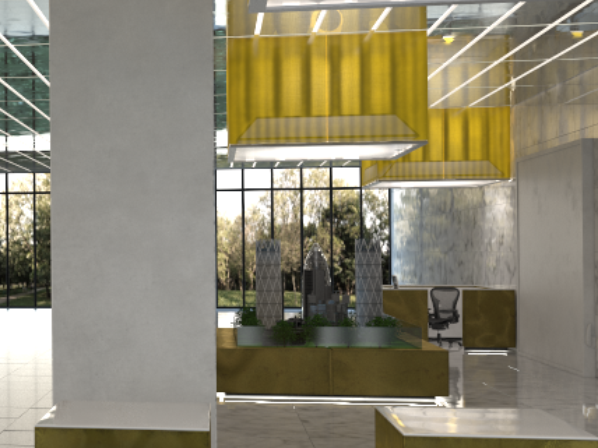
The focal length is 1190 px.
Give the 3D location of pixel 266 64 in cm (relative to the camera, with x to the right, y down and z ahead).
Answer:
(-55, -257, 1981)

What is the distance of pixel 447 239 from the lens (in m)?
39.4

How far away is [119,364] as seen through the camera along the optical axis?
1175 cm

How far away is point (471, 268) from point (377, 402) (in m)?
16.4

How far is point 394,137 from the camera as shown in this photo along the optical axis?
19934 mm

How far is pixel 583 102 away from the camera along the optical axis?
25.6 m

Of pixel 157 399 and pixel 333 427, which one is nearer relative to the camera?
pixel 157 399

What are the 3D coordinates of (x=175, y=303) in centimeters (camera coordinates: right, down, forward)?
(-120, 78, 1180)

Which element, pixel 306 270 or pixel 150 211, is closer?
pixel 150 211

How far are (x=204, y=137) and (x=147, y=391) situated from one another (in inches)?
101

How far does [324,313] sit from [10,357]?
325 inches

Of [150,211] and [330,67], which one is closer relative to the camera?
[150,211]

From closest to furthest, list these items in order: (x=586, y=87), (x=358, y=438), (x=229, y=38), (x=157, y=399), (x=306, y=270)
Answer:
(x=157, y=399)
(x=358, y=438)
(x=229, y=38)
(x=306, y=270)
(x=586, y=87)

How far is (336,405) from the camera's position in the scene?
19.5 metres

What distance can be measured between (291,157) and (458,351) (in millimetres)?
10123

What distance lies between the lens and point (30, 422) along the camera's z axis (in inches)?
654

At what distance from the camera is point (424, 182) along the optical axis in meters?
31.8

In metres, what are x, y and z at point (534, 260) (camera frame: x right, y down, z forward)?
(4.95, 0.82, 28.48)

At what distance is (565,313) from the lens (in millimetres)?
26146

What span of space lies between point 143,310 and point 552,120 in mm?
17548

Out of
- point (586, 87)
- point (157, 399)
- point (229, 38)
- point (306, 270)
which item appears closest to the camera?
point (157, 399)

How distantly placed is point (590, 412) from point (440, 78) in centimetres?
854

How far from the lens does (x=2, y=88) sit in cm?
2448
